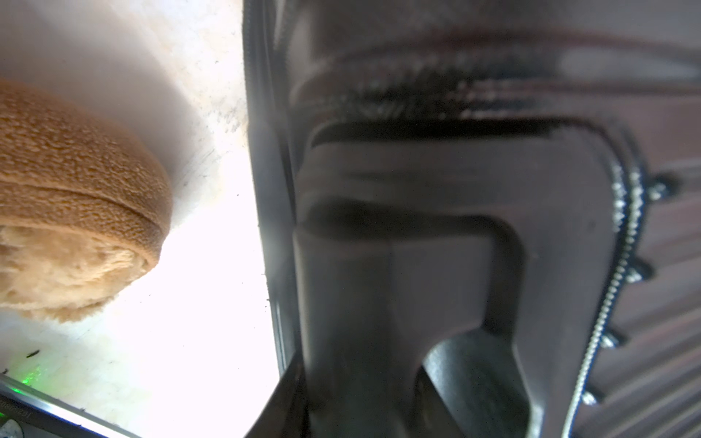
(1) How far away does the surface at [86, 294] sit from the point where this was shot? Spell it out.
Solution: Thirteen centimetres
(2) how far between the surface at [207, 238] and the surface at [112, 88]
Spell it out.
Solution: Eleven centimetres
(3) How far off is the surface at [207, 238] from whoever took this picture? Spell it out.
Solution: Twenty-one centimetres
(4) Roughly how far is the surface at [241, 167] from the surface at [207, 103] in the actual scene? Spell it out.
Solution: Five centimetres
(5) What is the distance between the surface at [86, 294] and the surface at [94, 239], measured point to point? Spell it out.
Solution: Four centimetres
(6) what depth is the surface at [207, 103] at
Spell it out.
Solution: Eighteen centimetres
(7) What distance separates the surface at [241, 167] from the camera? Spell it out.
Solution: Twenty centimetres
